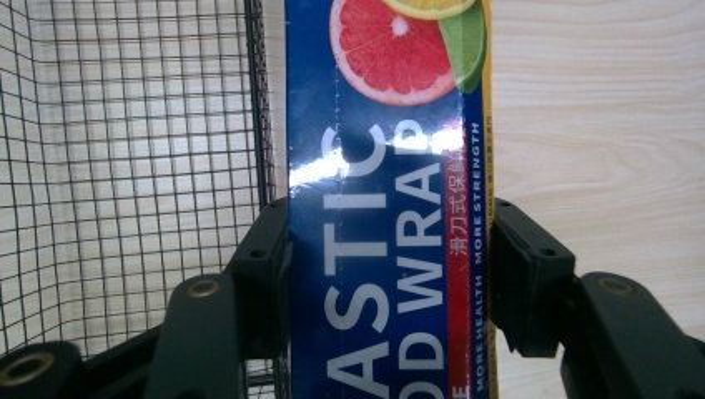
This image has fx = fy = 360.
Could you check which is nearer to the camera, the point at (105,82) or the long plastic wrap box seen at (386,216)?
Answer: the long plastic wrap box seen at (386,216)
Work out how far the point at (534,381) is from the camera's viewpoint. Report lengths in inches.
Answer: 11.0 in
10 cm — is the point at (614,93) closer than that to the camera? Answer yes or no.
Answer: no
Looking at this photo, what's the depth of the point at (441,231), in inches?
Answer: 2.9 in
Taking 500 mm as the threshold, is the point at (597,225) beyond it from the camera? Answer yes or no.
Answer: no
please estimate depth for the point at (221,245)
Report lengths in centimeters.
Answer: 24.8 cm
